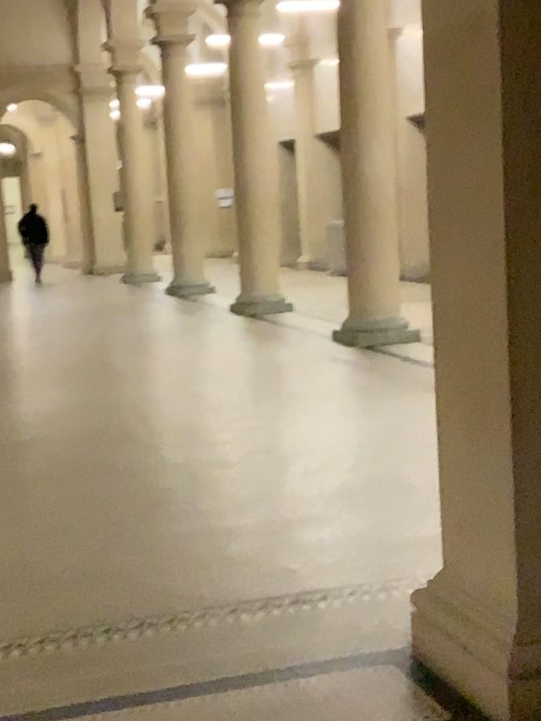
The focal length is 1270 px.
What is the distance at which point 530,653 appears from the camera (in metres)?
3.84

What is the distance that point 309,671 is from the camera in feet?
14.0

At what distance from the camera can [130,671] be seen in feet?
14.2

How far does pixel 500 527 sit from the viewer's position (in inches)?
153

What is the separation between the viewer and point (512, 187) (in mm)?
3772

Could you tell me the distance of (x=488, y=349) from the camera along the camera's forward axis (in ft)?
12.9
